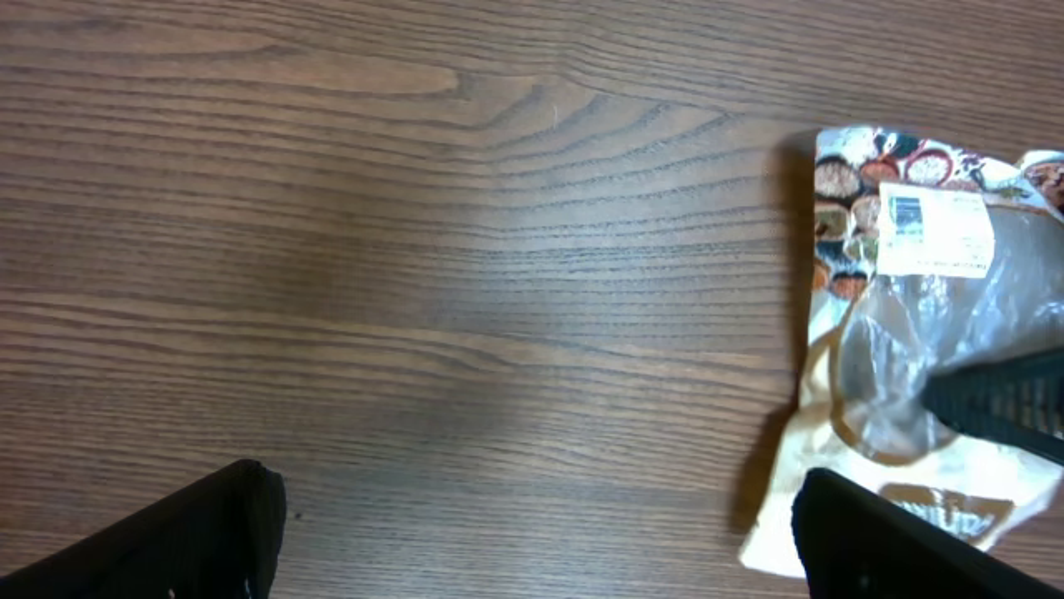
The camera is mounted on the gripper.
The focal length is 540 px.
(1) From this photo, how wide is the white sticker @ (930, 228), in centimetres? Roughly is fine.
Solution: I'd say 4 cm.
